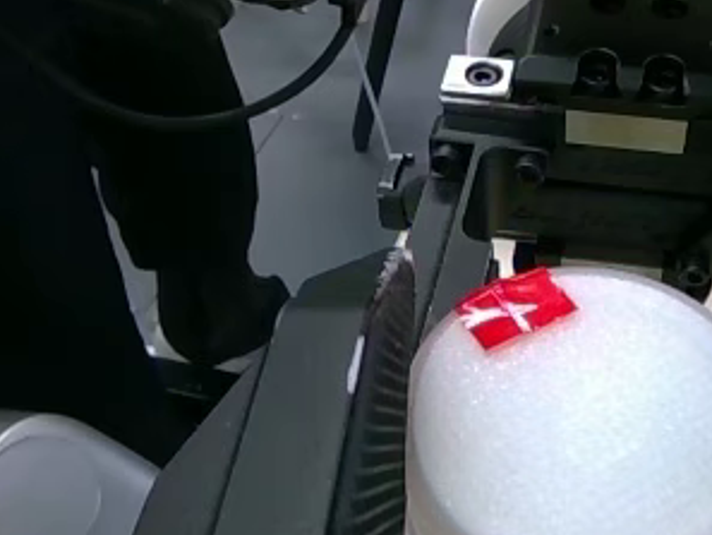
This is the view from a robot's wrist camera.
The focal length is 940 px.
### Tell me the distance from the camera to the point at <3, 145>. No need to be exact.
63 centimeters.

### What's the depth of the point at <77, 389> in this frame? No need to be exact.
82 centimeters.

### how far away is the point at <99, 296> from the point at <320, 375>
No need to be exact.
74 centimeters.

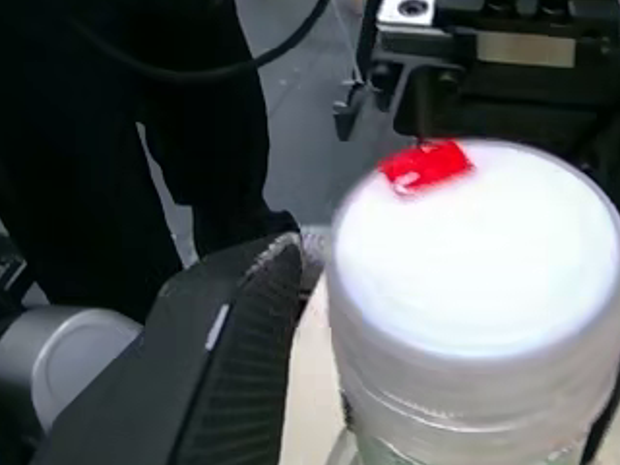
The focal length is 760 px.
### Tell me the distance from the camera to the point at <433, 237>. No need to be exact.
9 centimeters.

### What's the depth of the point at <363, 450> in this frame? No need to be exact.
10 centimeters.

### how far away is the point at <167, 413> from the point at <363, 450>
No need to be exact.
4 centimeters.

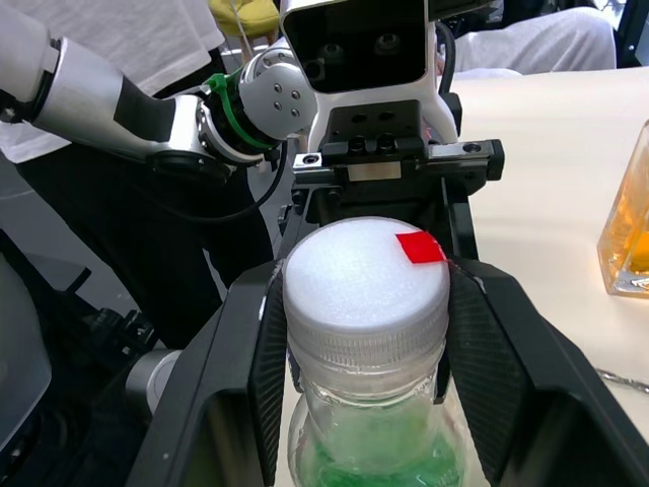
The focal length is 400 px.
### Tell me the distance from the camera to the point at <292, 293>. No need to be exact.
8 centimeters.

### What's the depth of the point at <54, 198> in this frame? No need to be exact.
53 centimeters.

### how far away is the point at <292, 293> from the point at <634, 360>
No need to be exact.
27 centimeters.

